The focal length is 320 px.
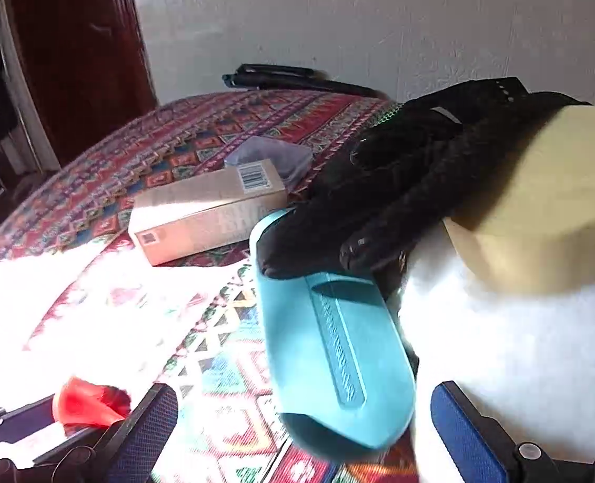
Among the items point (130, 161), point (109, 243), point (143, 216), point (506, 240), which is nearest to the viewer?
point (506, 240)

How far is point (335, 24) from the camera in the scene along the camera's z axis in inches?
19.66

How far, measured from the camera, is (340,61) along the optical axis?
54.8 cm

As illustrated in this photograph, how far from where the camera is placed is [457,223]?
9.7 centimetres

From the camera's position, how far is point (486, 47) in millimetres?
400

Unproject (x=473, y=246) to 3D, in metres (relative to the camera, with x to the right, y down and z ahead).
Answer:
(0.056, 0.000, 0.093)

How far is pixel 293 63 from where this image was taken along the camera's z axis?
0.59 metres

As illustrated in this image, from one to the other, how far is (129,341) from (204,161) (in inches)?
9.85

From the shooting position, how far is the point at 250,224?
0.806 ft

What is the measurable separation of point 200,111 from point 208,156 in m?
0.21

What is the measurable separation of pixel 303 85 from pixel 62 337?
0.57 meters

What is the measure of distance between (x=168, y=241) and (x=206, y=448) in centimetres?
16.0

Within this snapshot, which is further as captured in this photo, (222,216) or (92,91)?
(92,91)

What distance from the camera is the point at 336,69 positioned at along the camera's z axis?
1.848 ft

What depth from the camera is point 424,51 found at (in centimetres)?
46.2

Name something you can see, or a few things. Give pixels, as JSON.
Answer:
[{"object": "teal case", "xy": [337, 348]}, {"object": "white plush", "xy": [547, 359]}]

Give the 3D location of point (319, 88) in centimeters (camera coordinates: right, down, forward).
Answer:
(3.9, -30.0, 58.0)

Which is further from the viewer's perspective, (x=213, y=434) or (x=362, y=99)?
(x=362, y=99)
